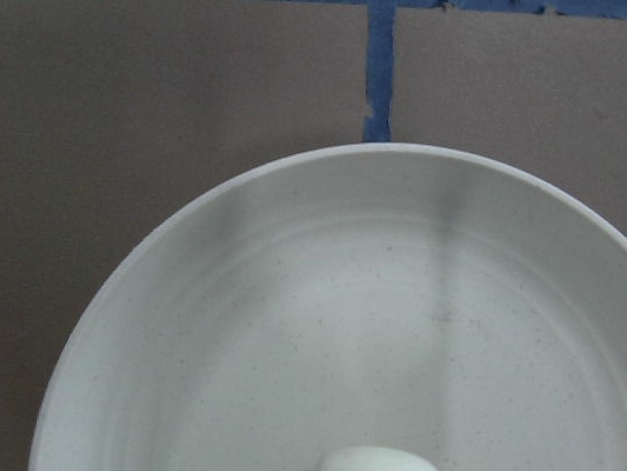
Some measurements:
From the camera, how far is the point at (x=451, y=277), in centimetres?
~18.1 cm
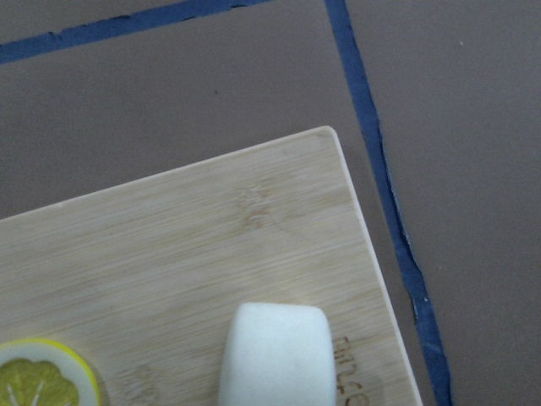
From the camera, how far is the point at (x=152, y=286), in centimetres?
~16.1 cm
